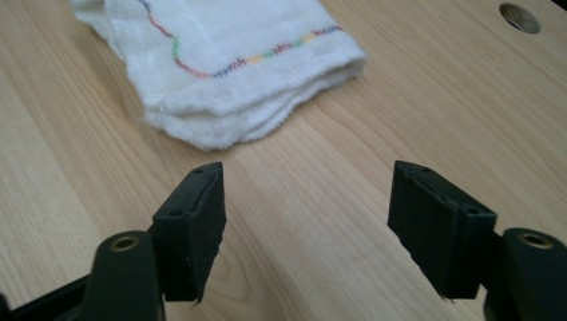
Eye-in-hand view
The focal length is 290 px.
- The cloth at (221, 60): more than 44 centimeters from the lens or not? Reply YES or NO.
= NO
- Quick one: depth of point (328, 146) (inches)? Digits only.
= 7.3
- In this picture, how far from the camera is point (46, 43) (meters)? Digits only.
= 0.176
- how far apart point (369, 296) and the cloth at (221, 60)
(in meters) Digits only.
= 0.159
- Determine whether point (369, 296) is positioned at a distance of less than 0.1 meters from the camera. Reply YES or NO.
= NO
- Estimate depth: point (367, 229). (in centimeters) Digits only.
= 16.5
